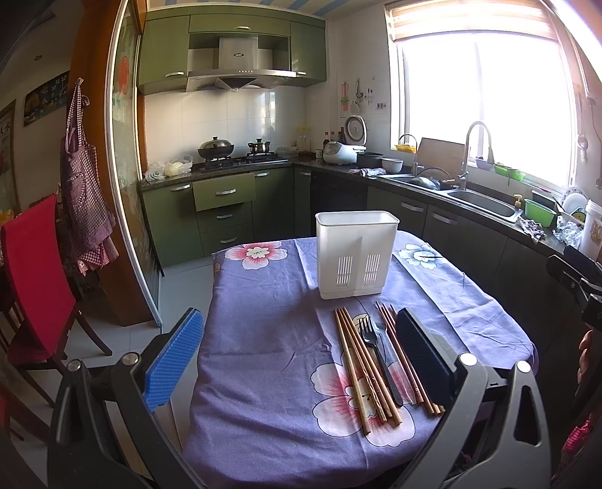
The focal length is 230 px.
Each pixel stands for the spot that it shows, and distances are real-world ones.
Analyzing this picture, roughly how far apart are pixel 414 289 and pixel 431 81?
169.2 cm

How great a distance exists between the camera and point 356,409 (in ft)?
0.777

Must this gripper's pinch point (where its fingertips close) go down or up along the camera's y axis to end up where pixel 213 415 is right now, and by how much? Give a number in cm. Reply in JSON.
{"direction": "down", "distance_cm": 18.2}

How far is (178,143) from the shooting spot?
1.839 metres

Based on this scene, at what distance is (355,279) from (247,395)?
0.913 feet

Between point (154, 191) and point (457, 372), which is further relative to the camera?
point (154, 191)

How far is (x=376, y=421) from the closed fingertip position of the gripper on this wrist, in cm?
22.6

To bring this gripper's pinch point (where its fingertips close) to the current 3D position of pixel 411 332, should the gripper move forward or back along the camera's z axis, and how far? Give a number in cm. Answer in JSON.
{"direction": "back", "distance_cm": 4.2}

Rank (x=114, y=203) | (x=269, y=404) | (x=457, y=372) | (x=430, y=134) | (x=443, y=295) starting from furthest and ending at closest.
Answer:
(x=430, y=134), (x=114, y=203), (x=443, y=295), (x=269, y=404), (x=457, y=372)

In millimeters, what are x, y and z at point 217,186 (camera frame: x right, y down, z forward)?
(-601, -443, 1586)

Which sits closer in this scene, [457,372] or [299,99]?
[457,372]

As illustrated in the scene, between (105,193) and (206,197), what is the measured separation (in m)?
0.796

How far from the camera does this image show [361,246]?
391mm

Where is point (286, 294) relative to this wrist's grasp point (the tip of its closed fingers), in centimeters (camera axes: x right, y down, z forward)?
(-2.6, 6.3, 33.1)

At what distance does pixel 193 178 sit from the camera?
1.553 metres

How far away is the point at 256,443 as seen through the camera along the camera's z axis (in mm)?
195

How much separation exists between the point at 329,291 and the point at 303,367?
0.166 metres

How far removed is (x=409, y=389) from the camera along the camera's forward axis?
25.2 cm

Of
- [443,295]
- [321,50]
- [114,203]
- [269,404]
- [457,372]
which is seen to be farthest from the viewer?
[321,50]

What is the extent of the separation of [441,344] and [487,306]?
471 mm

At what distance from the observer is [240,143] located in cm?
214.6

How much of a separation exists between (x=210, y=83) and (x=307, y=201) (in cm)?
142.7

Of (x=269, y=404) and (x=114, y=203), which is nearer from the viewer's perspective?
(x=269, y=404)

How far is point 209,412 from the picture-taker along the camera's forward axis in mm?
227

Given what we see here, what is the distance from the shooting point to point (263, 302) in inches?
17.20

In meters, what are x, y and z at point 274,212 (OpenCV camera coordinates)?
(-0.215, -0.300, 2.023)

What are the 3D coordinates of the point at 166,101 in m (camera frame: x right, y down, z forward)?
(-1.253, -1.362, 1.597)
